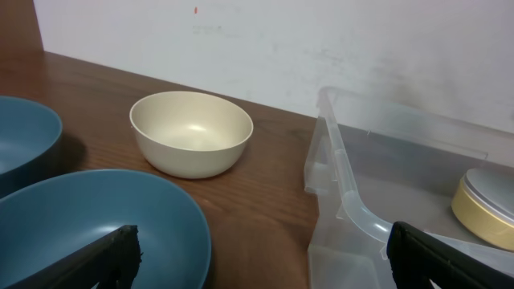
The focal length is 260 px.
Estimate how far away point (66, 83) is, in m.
0.499
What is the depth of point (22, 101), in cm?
32.0
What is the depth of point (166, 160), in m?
0.319
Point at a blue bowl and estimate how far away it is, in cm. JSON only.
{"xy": [63, 212], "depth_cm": 24.1}
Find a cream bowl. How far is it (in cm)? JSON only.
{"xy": [193, 128], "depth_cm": 43.8}
